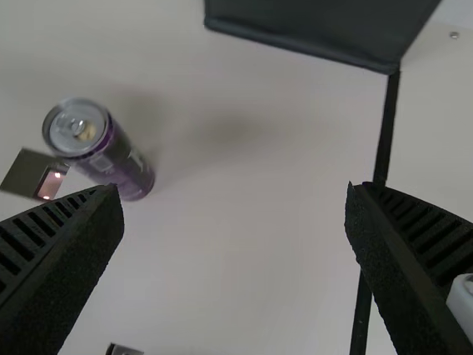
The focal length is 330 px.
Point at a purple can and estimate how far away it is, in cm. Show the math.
Position in the image: (121, 165)
Edges: (85, 175), (117, 122)
Size in pixels = √((117 − 85)² + (175 − 122)²) = 62 px
Real size ≈ 5.7 cm
Distance from the camera = focal length × real size ÷ size in pixels = 330 × 5.7 ÷ 62 = 30.3 cm
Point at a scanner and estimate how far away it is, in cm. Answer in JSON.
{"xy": [28, 174], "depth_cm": 40.6}
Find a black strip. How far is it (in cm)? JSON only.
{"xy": [386, 130], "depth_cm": 45.3}
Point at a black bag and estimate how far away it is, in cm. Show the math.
Position in the image: (316, 12)
Edges: (204, 23), (425, 23)
Size in pixels = 425 − 204 = 221 px
Real size ≈ 30.1 cm
Distance from the camera = focal length × real size ÷ size in pixels = 330 × 30.1 ÷ 221 = 44.9 cm
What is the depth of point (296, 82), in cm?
47.0
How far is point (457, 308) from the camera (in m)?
0.062
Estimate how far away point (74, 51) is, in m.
0.466
